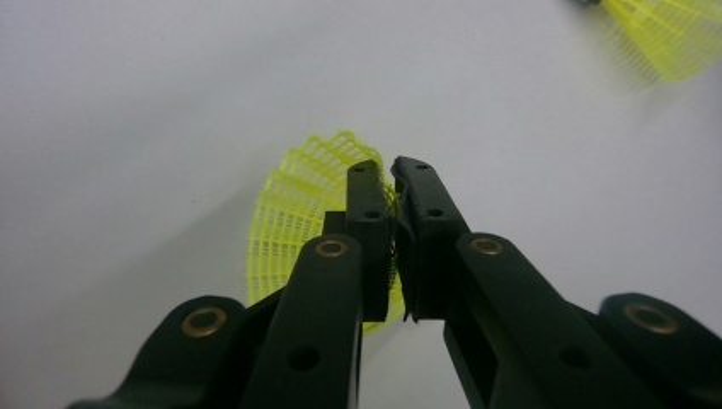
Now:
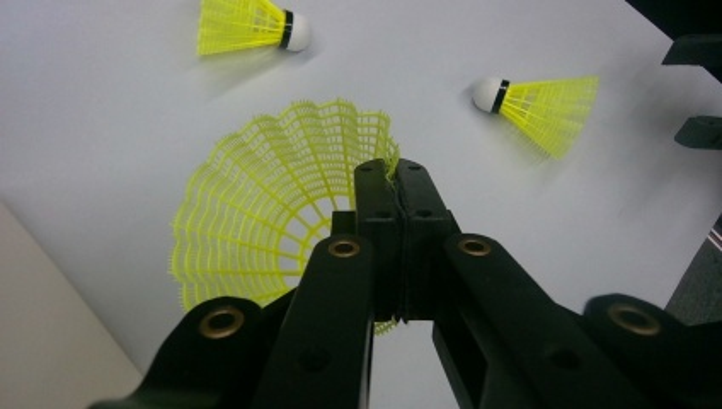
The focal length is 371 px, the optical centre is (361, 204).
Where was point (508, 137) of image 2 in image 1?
[604, 44]
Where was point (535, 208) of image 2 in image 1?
[633, 152]
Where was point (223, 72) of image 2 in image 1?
out of view
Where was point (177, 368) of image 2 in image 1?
on the gripper
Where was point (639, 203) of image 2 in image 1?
out of view
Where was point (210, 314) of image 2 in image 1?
on the gripper
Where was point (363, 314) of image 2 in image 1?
on the gripper
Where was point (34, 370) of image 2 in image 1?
out of view
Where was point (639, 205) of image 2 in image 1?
out of view
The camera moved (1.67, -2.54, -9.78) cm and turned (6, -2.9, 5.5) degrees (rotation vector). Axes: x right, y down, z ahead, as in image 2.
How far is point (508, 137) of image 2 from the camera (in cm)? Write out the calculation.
Same point in image 1: (604, 44)
Lens distortion: small
Corrected for the turn = (604, 44) rotated by (-6, 2.9, -5.5) degrees = (606, 61)
Disparity in x = 606 - 508 = 98 px
Pixels from centre = 606 - 361 = 245 px
Depth = (focal length * move right - pixels from centre * move ahead) / disparity = (371 * 1.67 - 245 * (-9.78)) / 98 = (619.57 - (-2396.1)) / 98 = 3015.67 / 98 = 30.8 cm
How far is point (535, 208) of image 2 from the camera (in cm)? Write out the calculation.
Same point in image 1: (633, 152)
Lens distortion: small
Corrected for the turn = (633, 152) rotated by (-6, 2.9, -5.5) degrees = (654, 163)
Disparity in x = 654 - 535 = 119 px
Pixels from centre = 654 - 361 = 293 px
Depth = (focal length * move right - pixels from centre * move ahead) / disparity = (371 * 1.67 - 293 * (-9.78)) / 119 = (619.57 - (-2865.54)) / 119 = 3485.11 / 119 = 29.3 cm
